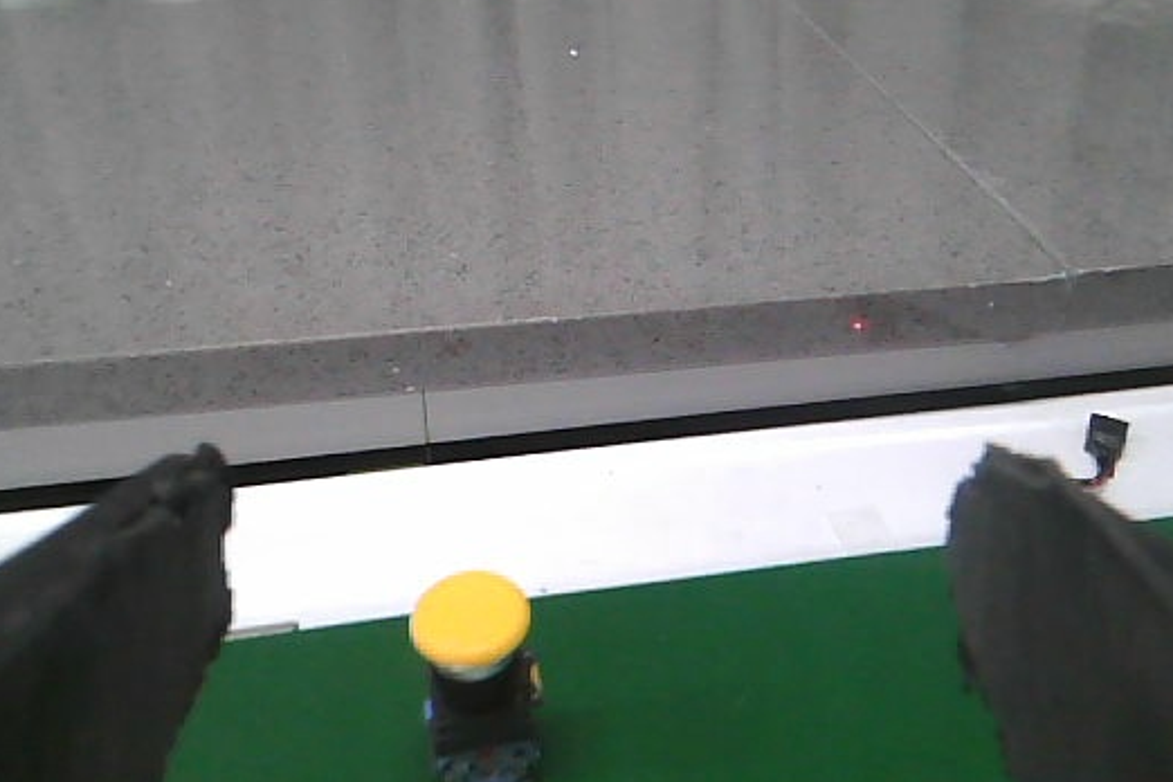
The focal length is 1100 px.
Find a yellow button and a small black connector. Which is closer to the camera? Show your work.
Yellow button: at (470, 621), depth ≈ 35.3 cm
Small black connector: at (1104, 446), depth ≈ 64.0 cm
Comparison: 35.3 < 64.0
Answer: yellow button
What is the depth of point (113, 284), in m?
0.629
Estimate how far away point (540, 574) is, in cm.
56.4
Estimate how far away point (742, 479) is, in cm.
62.6
